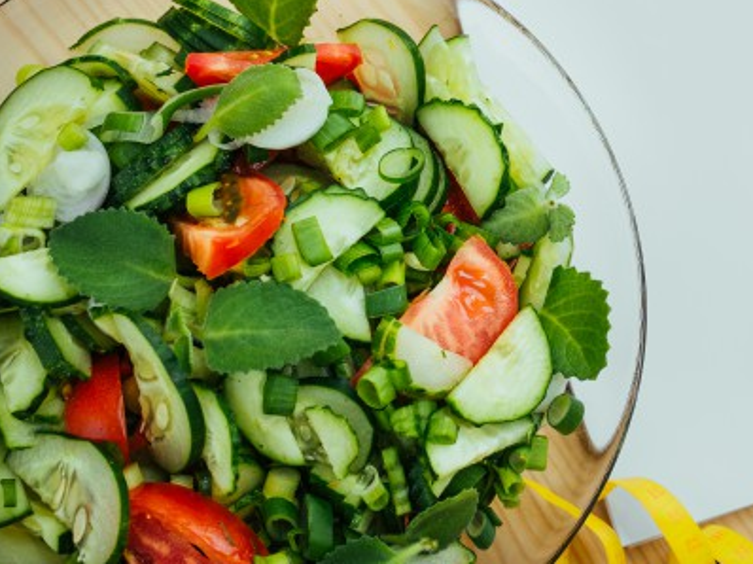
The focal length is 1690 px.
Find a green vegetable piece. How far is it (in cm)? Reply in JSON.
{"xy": [265, 328], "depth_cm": 44.4}
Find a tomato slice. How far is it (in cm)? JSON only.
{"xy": [468, 301], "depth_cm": 47.5}
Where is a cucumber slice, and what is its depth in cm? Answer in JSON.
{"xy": [161, 394], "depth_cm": 45.0}
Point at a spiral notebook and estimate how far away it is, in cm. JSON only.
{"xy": [748, 161], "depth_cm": 59.9}
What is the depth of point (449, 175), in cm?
50.0
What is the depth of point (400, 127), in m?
0.487
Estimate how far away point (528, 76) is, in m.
0.531
